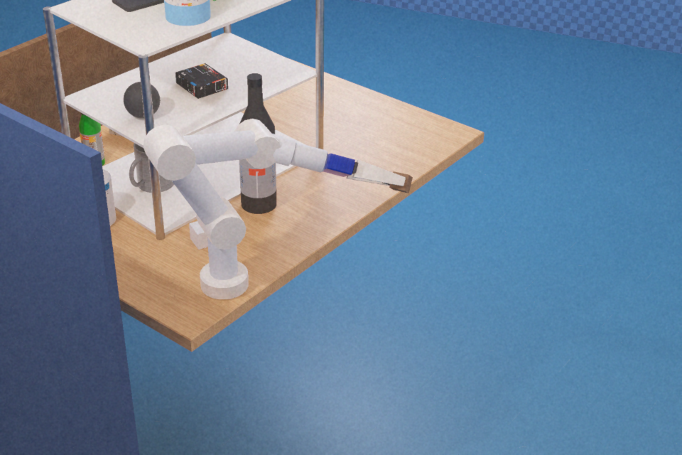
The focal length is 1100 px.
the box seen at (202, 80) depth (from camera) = 2.30 meters
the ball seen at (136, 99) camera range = 2.17 meters
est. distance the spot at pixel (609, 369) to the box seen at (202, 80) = 1.44 meters
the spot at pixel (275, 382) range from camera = 2.96 meters
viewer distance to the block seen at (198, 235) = 2.18 meters
